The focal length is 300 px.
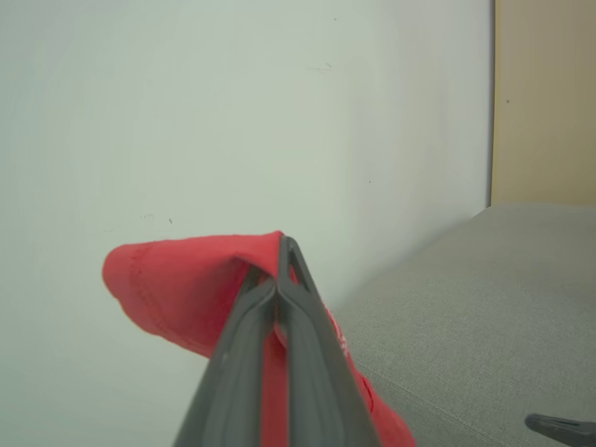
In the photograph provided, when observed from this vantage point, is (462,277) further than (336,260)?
No

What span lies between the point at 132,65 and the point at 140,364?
1.661ft

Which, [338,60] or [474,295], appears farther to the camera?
[338,60]

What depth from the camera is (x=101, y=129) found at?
0.432 metres

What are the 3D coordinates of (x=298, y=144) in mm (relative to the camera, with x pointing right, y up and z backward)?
(1, 182, -704)

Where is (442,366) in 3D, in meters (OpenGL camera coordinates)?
(0.224, -0.222, -0.464)

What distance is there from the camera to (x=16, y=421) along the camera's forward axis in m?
0.378

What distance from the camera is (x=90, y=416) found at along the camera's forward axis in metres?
0.448

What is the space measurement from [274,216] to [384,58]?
0.580 meters

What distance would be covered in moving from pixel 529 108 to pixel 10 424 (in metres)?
1.634

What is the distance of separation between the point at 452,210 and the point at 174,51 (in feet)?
3.986

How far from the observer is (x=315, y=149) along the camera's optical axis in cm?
74.1

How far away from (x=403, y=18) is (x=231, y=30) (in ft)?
2.027

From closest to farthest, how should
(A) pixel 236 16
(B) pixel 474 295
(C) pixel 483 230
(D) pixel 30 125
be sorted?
(D) pixel 30 125 < (A) pixel 236 16 < (B) pixel 474 295 < (C) pixel 483 230

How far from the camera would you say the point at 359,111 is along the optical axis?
83.3 cm

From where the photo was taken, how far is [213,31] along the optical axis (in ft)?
1.753

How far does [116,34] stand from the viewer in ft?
1.416

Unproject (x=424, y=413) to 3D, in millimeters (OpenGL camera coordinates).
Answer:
(179, -267, -413)

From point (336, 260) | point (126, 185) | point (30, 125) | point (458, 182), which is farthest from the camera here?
point (458, 182)

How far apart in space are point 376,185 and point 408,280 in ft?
1.038

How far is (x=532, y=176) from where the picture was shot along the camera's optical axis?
1.166 meters

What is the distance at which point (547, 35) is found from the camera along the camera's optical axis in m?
1.032
